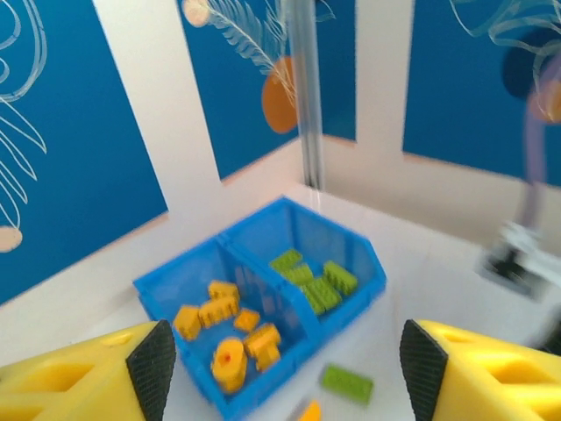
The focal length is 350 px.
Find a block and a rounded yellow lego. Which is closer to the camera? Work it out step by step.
Block: at (246, 320), depth ≈ 54.9 cm
Rounded yellow lego: at (229, 366), depth ≈ 46.5 cm
Compare the depths: 46.5 < 54.9
Answer: rounded yellow lego
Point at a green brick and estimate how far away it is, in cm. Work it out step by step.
Location: (342, 381)
Edges: (324, 375), (371, 393)
Apparent size = sqrt((371 - 324)^2 + (393 - 375)^2) = 50 px
Real size ≈ 6.4 cm
Depth = focal length * real size / apparent size = 350 * 6.4 / 50 = 44.8 cm
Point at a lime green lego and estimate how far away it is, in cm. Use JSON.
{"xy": [339, 278], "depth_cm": 57.5}
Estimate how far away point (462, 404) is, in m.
0.066
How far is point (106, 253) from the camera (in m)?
0.575
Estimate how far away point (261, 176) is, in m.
0.797
